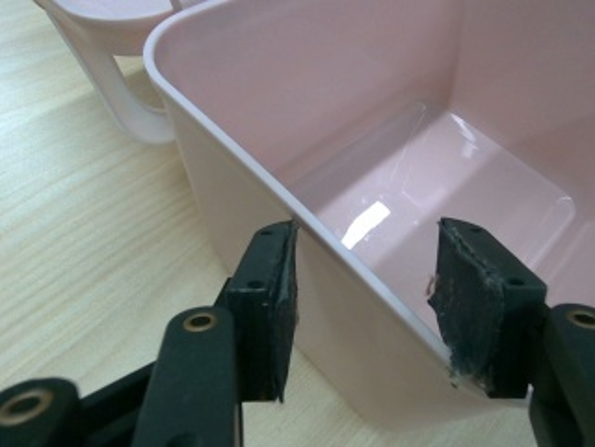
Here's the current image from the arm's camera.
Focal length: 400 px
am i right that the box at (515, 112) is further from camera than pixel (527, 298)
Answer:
yes
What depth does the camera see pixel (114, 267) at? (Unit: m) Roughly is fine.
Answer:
It's about 0.23 m away.
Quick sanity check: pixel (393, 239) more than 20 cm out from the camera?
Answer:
yes
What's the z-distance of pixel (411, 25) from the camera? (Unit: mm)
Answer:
About 229 mm.
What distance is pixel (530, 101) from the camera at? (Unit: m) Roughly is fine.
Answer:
Pixel (530, 101) sits about 0.24 m away.
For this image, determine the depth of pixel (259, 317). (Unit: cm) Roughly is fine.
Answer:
That's 7 cm.
